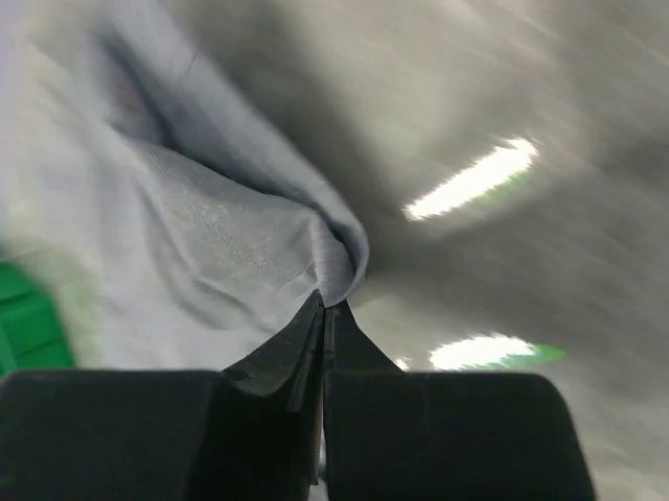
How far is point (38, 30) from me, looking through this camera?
Around 26.5 centimeters.

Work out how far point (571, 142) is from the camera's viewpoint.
It's 9.8 centimeters away.

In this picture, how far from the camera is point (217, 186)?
Looks like 17.4 centimeters.

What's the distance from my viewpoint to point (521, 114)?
10.3 centimeters.

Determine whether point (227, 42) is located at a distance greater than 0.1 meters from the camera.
Yes.

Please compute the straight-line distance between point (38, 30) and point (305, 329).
Around 29.8 centimeters, point to point.

